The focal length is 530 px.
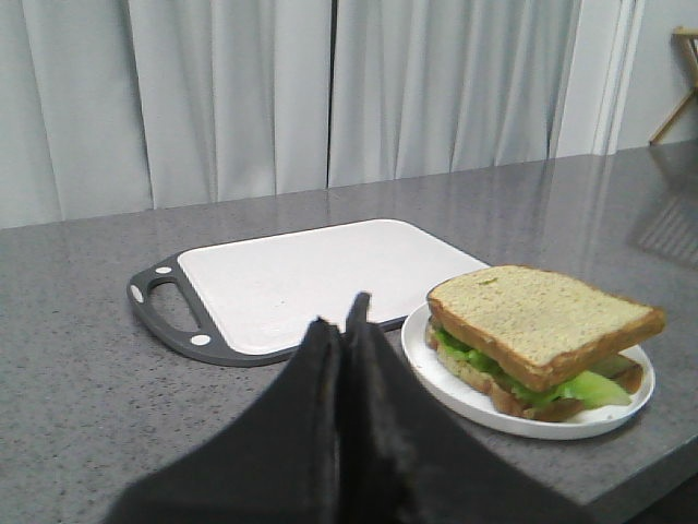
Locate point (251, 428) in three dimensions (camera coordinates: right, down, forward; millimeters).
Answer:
(-14, 26, 74)

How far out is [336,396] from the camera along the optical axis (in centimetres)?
10.5

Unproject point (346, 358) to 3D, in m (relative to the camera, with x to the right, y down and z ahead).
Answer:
(-0.001, 0.026, 0.117)

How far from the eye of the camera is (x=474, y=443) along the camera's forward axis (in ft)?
0.242

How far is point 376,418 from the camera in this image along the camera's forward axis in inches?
3.23

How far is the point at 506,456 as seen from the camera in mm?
334

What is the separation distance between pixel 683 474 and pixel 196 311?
0.392 metres

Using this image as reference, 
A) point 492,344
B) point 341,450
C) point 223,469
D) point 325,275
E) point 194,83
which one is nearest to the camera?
point 223,469

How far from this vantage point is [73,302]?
0.503 metres

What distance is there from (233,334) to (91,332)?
0.405 ft

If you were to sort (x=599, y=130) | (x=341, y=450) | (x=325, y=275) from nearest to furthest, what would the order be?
1. (x=341, y=450)
2. (x=325, y=275)
3. (x=599, y=130)

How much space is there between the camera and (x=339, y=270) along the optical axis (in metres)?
0.573

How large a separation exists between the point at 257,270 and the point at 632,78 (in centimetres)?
103.2

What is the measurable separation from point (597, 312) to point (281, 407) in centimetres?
33.8

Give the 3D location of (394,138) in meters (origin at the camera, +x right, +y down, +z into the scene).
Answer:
(0.078, -0.175, 0.937)

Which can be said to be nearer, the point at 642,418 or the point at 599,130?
the point at 642,418

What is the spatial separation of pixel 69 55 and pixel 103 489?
1.753 ft

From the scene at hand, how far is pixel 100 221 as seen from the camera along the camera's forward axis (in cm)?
71.3

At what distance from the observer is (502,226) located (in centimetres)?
74.0

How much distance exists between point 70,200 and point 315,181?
0.360m

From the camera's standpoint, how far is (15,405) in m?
0.369

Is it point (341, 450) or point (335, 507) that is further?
point (341, 450)

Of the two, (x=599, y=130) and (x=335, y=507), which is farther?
(x=599, y=130)
